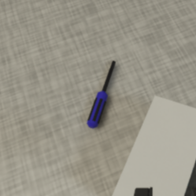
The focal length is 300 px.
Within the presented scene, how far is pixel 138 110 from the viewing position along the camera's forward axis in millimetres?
301

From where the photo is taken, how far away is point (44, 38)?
1.216ft

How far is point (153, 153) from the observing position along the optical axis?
223 millimetres

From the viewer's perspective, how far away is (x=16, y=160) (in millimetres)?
303

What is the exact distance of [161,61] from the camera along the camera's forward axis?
32.4cm

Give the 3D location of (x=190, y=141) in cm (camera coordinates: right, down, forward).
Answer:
(7.1, 3.3, 22.1)

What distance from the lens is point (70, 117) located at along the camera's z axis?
31.3cm

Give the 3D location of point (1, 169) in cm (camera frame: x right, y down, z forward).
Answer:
(-8.9, 6.8, 30.2)

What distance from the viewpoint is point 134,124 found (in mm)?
295

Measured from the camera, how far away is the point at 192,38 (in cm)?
33.1

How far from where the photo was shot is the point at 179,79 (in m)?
0.309
